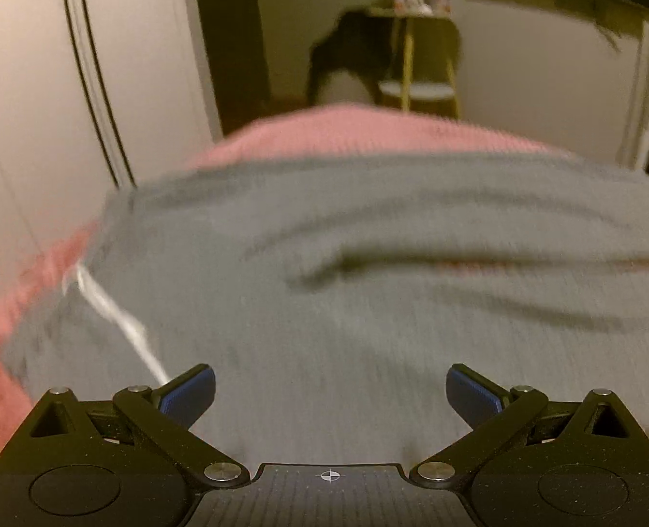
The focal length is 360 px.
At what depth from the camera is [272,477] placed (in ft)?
0.193

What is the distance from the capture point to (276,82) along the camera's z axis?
2379 mm

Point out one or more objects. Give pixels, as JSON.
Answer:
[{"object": "white woven cord drawstring", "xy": [120, 317]}]

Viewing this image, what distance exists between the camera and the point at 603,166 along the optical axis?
1.580 ft

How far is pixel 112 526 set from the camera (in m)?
0.039

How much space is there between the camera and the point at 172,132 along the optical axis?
4.039 feet

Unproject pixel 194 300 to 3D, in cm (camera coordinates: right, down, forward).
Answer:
(-12.0, 3.4, 32.2)

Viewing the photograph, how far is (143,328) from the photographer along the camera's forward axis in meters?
0.301

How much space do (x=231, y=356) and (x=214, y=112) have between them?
1.362 metres

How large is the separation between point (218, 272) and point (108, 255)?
16.9cm

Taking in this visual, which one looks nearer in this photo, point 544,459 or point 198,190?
point 544,459

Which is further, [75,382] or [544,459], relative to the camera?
[75,382]

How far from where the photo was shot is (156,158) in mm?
1210

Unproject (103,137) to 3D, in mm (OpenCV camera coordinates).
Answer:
(-737, -433, 1005)

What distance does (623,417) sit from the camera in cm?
6.4

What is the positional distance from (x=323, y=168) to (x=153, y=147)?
37.92 inches

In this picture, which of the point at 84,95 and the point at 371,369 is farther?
the point at 84,95

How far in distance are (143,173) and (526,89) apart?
71.21 inches
